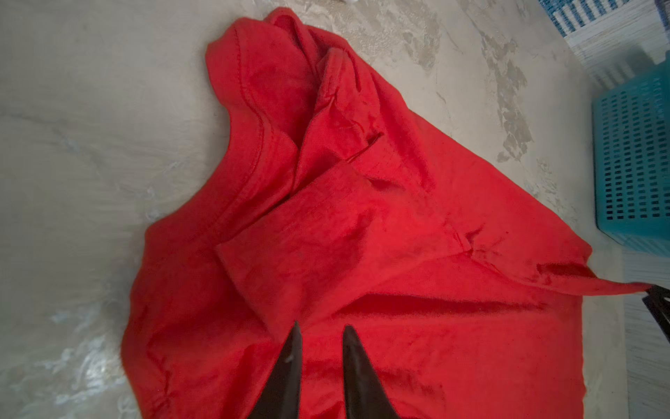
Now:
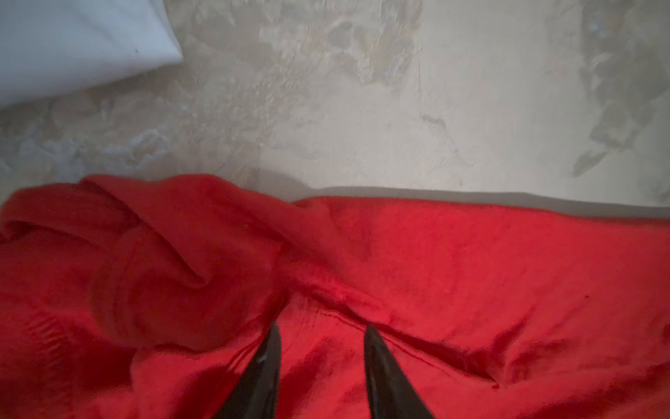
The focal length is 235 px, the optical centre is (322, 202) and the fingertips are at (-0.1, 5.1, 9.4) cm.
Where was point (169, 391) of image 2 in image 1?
[313, 154]
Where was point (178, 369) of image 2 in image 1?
[323, 139]
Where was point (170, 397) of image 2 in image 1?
[313, 157]
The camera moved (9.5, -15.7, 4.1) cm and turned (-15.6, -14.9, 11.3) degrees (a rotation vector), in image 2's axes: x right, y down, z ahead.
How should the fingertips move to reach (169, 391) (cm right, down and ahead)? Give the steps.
Match in image 1: (313, 154)
Lens distortion: small
Without the rotation = (313, 154) rotated by (15.6, 14.9, -11.3) degrees = (360, 77)
Shift in y = 77 − 391 = -314 px
Pixels from centre = 77 − 202 = -125 px
Depth = (focal length × move down − pixels from centre × move ahead) / shift = (235 × (-15.7) − (-125) × 4.1) / (-314) = (-3689.5 − (-512.5)) / (-314) = -3177 / (-314) = 10.1 cm
Right of the camera ≈ -6.5 cm
Down from the camera ≈ 7.6 cm
Offset = (right, down, depth) − fingertips = (-6.5, 7.6, 10.1) − (-0.1, 5.1, 9.4) = (-6.4, 2.5, 0.7) cm
Would closing now pinch that exact spot? no
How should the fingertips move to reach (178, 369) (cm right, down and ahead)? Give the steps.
Match in image 1: (323, 139)
Lens distortion: small
Without the rotation = (323, 139) rotated by (15.6, 14.9, -11.3) degrees = (368, 54)
Shift in y = 54 − 369 = -315 px
Pixels from centre = 54 − 202 = -148 px
Depth = (focal length × move down − pixels from centre × move ahead) / shift = (235 × (-15.7) − (-148) × 4.1) / (-315) = (-3689.5 − (-606.8)) / (-315) = -3082.7 / (-315) = 9.8 cm
Right of the camera ≈ -6.0 cm
Down from the camera ≈ 6.5 cm
Offset = (right, down, depth) − fingertips = (-6.0, 6.5, 9.8) − (-0.1, 5.1, 9.4) = (-5.9, 1.4, 0.4) cm
Would closing now pinch that exact spot? no
